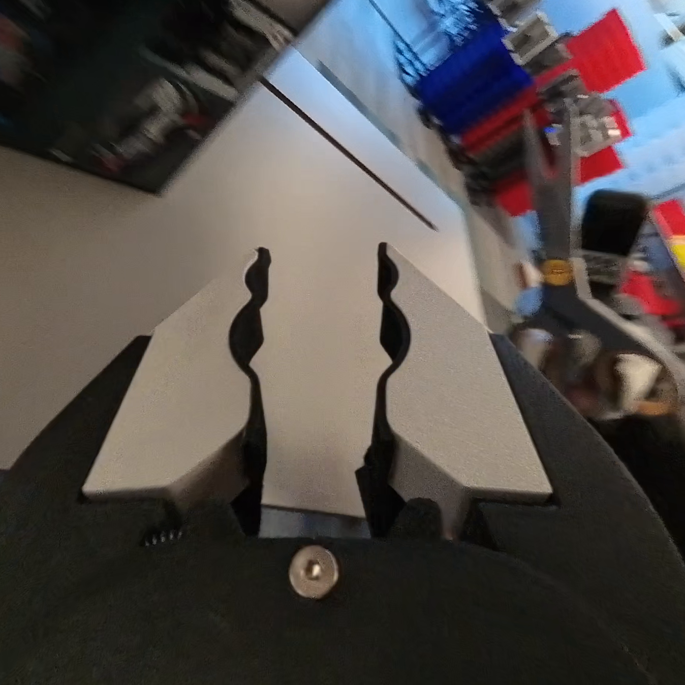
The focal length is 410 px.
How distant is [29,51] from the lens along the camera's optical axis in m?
0.227

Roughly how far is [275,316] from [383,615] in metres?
0.437

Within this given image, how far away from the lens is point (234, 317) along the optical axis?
0.320 ft

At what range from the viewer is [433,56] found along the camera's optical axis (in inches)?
152.01

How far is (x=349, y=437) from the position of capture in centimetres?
51.1

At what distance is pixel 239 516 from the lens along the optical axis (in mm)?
387

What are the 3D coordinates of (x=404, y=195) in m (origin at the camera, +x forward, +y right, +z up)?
(0.847, 0.132, 0.323)

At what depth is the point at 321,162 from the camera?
646mm

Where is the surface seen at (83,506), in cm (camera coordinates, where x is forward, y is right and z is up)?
(6.4, -3.9, -2.4)

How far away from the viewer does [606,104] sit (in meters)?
3.247

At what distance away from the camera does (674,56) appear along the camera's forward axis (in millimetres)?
4060

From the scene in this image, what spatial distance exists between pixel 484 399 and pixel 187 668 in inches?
2.34

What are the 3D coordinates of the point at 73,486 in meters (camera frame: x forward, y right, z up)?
(0.066, -0.042, -0.021)

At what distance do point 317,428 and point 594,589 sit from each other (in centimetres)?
42.8

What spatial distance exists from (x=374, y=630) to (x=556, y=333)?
10.30 inches

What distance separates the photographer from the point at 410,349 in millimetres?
91
